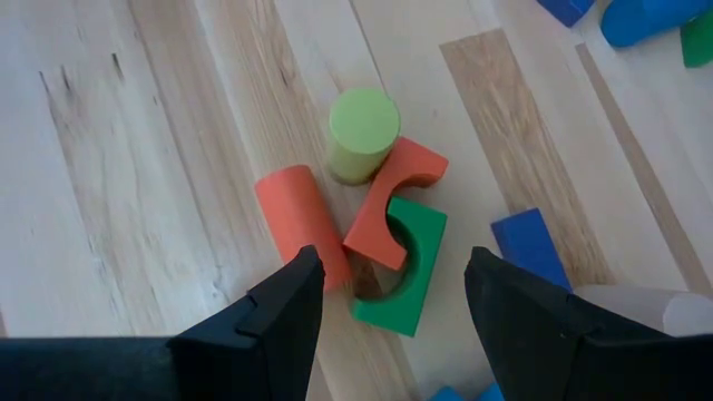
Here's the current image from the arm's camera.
Trimming one side off the image so that the blue block at (x=529, y=245) stays in, which side goes, the left or right?
Left.
Would the centre of the photo get closer to the blue block at (x=529, y=245) if the blue block at (x=529, y=245) were nudged slightly leftward?
Yes.
If the green arch at (x=411, y=267) is towed to the left on screen, is it being pulled toward the red cylinder at (x=296, y=217)?
Yes.
